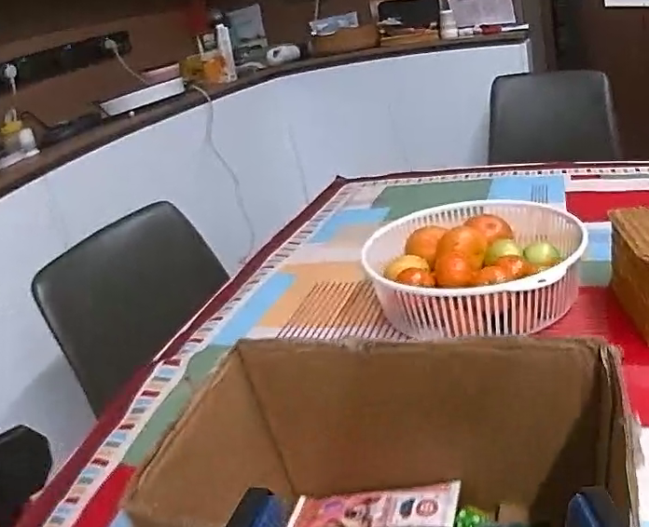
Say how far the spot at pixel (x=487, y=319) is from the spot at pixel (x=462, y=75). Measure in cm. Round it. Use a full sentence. In the real scene, the spot at pixel (x=487, y=319) and the spot at pixel (x=462, y=75) are separated by 150 centimeters, point to point.
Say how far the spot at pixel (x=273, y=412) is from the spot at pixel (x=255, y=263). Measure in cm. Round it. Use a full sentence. In the real scene, the spot at pixel (x=273, y=412) and the spot at pixel (x=255, y=263) are separated by 55 centimeters, point to point.
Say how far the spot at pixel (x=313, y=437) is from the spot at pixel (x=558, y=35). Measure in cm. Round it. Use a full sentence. In the real scene, the spot at pixel (x=313, y=437) and the spot at pixel (x=558, y=35) are separated by 219 centimeters, point to point.
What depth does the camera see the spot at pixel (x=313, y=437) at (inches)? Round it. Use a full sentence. The spot at pixel (x=313, y=437) is at a depth of 15 inches.
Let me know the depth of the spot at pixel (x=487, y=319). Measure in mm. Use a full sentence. The depth of the spot at pixel (x=487, y=319) is 531 millimeters.
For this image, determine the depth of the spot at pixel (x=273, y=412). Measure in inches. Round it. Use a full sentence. From the viewpoint of this photo, the spot at pixel (x=273, y=412) is 15 inches away.
